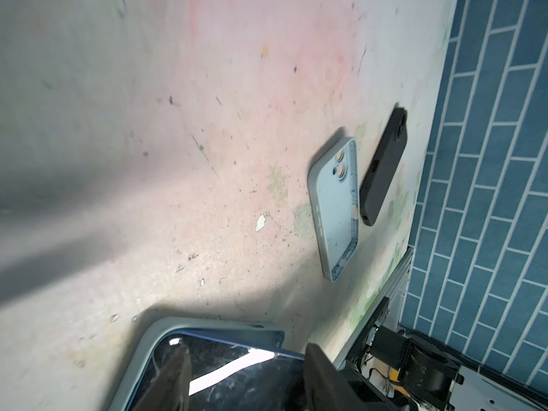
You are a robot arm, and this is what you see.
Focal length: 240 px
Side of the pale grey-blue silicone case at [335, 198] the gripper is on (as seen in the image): left
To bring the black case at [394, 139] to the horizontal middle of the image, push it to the left.
